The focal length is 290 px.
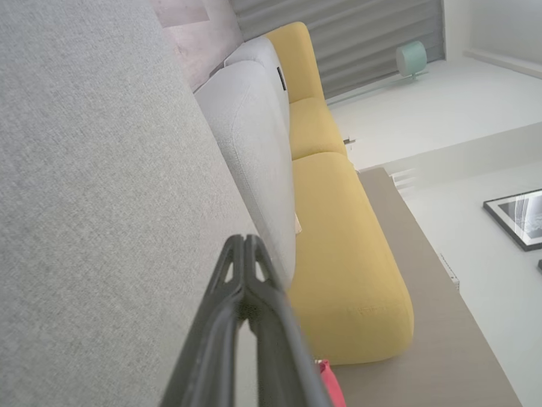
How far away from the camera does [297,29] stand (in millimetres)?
2618

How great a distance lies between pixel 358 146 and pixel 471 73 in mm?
1521

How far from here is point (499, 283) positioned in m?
1.400

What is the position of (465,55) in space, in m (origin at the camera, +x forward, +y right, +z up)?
(3.414, 2.129, 1.625)

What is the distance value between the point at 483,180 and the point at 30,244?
2433 millimetres

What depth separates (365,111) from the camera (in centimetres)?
298.3

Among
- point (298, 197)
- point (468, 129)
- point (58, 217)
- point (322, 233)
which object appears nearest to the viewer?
point (58, 217)

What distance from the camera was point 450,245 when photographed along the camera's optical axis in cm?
166.6

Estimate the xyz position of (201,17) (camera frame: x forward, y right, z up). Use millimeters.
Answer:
(1906, -449, 1210)

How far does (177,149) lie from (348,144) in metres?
2.378

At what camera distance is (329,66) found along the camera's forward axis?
11.783 feet

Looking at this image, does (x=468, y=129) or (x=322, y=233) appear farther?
(x=468, y=129)

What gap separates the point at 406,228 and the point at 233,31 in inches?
99.42

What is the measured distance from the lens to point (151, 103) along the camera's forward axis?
0.261m

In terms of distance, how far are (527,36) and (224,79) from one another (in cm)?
288.7

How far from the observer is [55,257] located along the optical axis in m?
0.136

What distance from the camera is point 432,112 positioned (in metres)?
2.486

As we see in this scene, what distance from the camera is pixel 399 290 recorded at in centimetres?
91.3

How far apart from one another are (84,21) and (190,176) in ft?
0.492

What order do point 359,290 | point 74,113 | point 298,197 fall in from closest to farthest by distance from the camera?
point 74,113
point 359,290
point 298,197

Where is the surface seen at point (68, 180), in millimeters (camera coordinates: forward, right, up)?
(155, -113, 13)

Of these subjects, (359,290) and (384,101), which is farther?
(384,101)

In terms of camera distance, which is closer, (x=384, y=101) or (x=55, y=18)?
(x=55, y=18)
